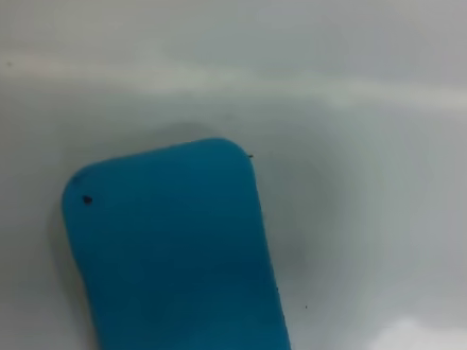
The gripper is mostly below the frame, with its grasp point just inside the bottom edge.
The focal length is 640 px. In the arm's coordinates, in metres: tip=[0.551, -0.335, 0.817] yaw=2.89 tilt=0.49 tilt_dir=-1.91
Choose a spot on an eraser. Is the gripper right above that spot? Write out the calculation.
Eraser: at (184, 290)
Where the gripper would land: (242, 310)
Gap right in the image ≈ -0.016 m
Gap up in the image ≈ 0.006 m
Image right, in the arm's axes = (cos(yaw), sin(yaw)) = (cos(2.89), sin(2.89)) = (-0.969, 0.249)
Image up, in the arm's axes = (-sin(yaw), cos(yaw)) = (-0.249, -0.969)
Move = gap right · image right + gap up · image up = -0.016 · (-0.969, 0.249) + 0.006 · (-0.249, -0.969) = (0.014, -0.010) m
New position = tip + move = (0.551, -0.335) + (0.014, -0.010) = (0.565, -0.345) m
Length of the move = √(0.014² + (-0.010)²) = 0.017 m
Lined up (within 0.02 m)? 0.017 < 0.02, so yes
